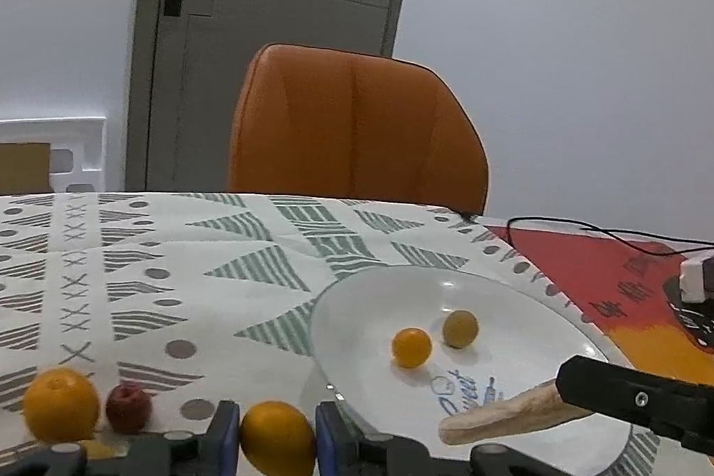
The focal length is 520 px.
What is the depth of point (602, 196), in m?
0.911
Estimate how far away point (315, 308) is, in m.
0.299
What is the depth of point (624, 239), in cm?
67.7
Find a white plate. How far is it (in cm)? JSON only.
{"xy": [522, 346], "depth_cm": 33.6}
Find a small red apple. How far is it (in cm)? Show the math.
Position in the image: (129, 405)
Opposite edges: (128, 381), (128, 434)
Apparent size = 434 - 381 = 53 px
Real size: about 2.6 cm
Depth = focal length * real size / apparent size = 520 * 2.6 / 53 = 25.5 cm
